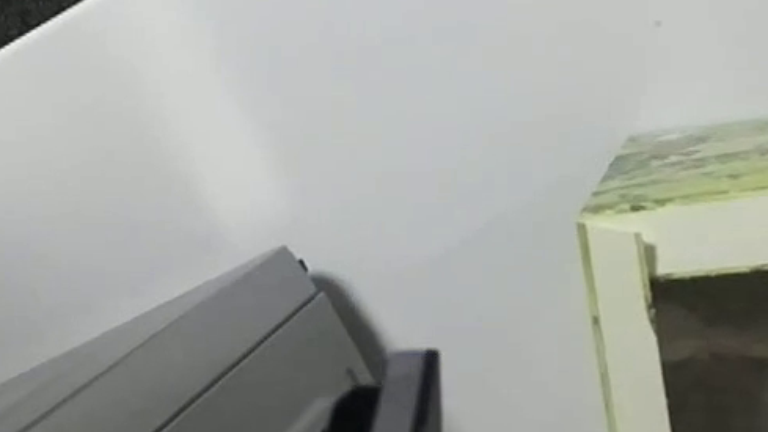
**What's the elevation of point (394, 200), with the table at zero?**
It's 0.0 cm up.

